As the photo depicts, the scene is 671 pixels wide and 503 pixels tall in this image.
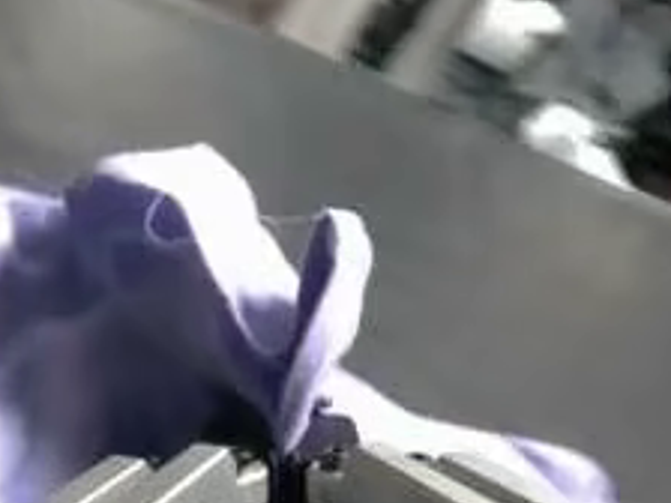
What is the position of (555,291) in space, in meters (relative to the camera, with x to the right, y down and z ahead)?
(0.124, 0.022, 0.579)

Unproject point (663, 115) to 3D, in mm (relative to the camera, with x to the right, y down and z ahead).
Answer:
(754, -320, 2352)

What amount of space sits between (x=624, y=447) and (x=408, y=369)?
0.421 feet

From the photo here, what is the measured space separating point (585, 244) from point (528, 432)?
0.682 feet

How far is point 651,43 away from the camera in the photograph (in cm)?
430.4

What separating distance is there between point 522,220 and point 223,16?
8.75 inches

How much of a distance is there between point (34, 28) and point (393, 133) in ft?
0.759

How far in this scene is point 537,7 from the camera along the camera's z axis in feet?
9.953

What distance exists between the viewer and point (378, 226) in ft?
1.715

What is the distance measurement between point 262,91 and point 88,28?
106mm

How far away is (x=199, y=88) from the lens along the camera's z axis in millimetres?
520

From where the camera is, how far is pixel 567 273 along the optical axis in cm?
60.7

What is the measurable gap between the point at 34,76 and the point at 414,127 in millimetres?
263

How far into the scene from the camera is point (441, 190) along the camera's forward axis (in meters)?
0.591

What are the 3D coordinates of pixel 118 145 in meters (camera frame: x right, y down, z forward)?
(-0.102, -0.049, 0.448)

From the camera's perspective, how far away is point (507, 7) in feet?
9.704

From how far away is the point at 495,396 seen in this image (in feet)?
1.565

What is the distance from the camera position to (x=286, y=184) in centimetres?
50.1
